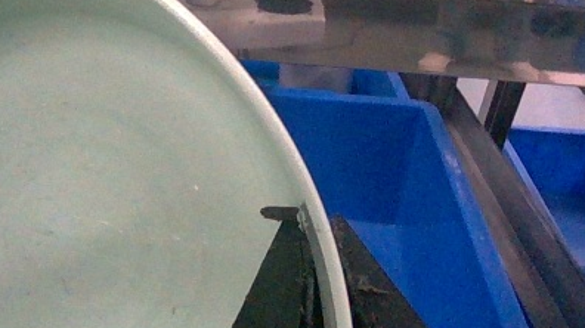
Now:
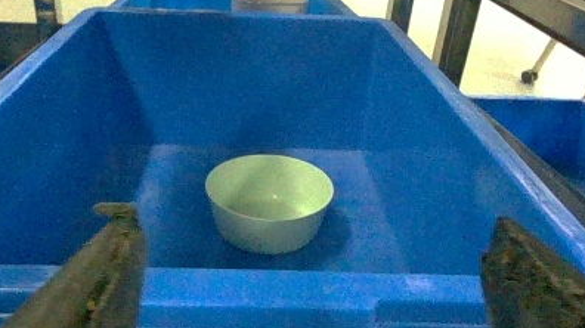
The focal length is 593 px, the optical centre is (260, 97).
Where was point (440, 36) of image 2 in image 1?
[494, 82]
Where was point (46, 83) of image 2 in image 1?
hidden
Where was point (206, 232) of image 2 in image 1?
hidden
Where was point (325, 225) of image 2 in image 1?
hidden
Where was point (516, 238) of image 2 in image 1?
on the gripper
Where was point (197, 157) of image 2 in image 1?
hidden
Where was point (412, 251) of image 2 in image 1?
out of view
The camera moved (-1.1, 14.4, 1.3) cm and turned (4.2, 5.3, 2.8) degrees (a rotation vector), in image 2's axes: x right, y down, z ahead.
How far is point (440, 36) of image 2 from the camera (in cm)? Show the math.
In image 1: (494, 82)
Lens distortion: small
With the camera's turn undone = (494, 82) rotated by (-4.2, -5.3, -2.8) degrees = (433, 116)
Shift in y = 116 - 36 = 80 px
Pixels from centre = 116 - 97 = 19 px
Depth = (focal length * move down - pixels from centre * move ahead) / shift = (593 * 14.4 - 19 * 1.3) / 80 = (8539.2 - 24.7) / 80 = 8514.5 / 80 = 106.4 cm
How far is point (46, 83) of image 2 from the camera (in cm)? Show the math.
In image 1: hidden, so can't triangulate
Depth by eye ≈ 49.1 cm
